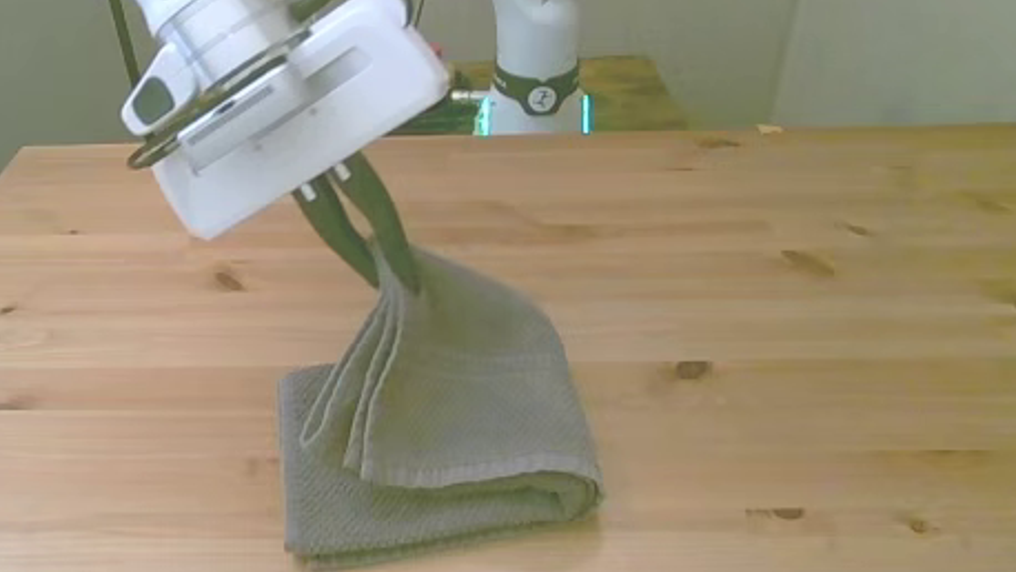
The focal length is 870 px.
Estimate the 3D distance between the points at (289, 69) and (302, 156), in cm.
5.5
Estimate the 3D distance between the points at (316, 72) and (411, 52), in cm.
6.1
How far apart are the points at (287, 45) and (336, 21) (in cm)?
3.6
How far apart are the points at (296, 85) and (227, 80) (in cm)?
4.2
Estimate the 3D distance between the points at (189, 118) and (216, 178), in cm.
4.4
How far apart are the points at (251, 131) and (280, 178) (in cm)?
3.5
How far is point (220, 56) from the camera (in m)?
0.513
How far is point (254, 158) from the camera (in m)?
0.557
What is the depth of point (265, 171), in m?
0.558
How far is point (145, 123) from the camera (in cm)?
54.9
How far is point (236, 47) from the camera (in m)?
0.512
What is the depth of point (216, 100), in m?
0.551
